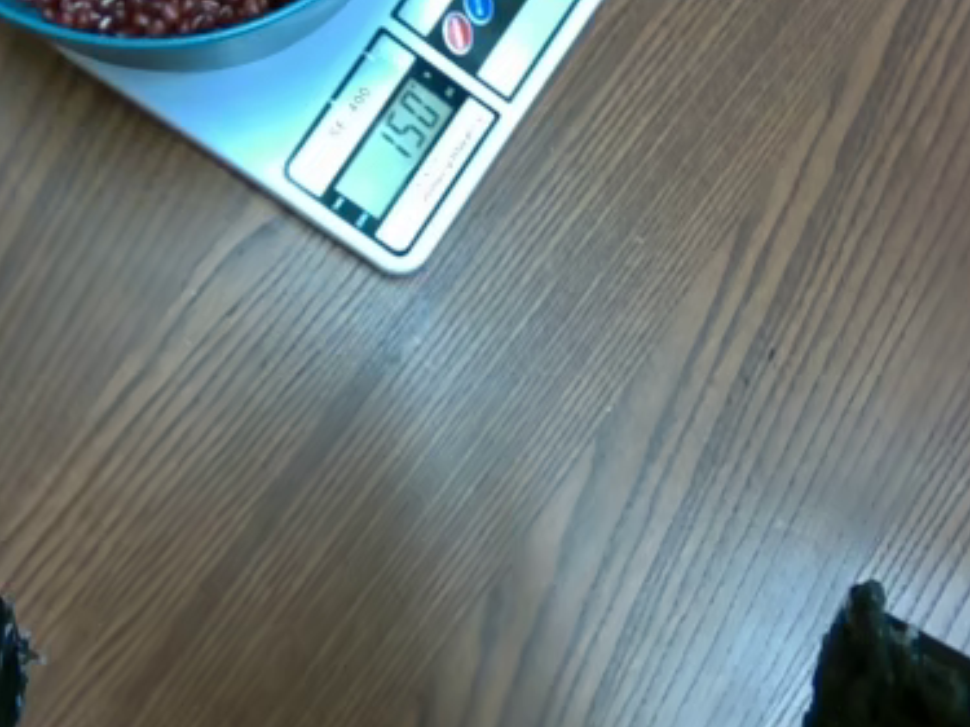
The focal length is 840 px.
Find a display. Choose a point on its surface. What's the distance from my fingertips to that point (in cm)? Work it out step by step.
Where the fingertips would meet: pixel (422, 644), depth ~ 9.5 cm
Display: pixel (415, 120), depth ~ 31.6 cm
Ahead = object depth - fingertip depth = 31.6 - 9.5 = 22.1 cm
Right of the fingertips ~ -0.5 cm
Down from the fingertips ~ -11.9 cm
Straight-line distance = sqrt(ahead**2 + right**2 + down**2) = sqrt(22.1**2 + (-0.5)**2 + (-11.9)**2) = 25.1 cm
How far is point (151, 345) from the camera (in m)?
0.320
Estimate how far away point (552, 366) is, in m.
0.333
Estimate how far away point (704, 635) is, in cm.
33.1
